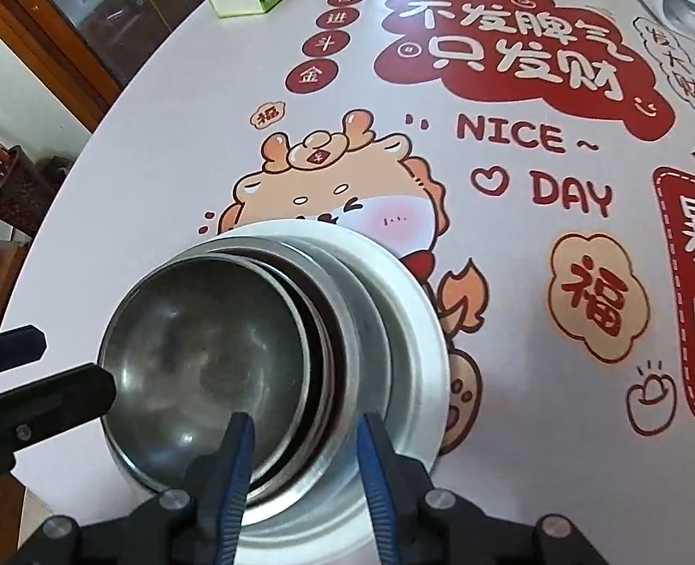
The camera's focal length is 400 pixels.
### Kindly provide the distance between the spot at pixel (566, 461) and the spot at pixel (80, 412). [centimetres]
Best guess: 24.0 cm.

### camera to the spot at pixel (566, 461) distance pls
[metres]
About 0.188 m from the camera.

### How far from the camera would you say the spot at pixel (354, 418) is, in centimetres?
Looks like 16.6 cm.

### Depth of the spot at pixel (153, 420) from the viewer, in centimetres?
I'd say 15.3 cm.

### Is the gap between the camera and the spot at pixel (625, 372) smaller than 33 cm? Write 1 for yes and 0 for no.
1

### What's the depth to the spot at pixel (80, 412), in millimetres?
Looks like 101 mm.

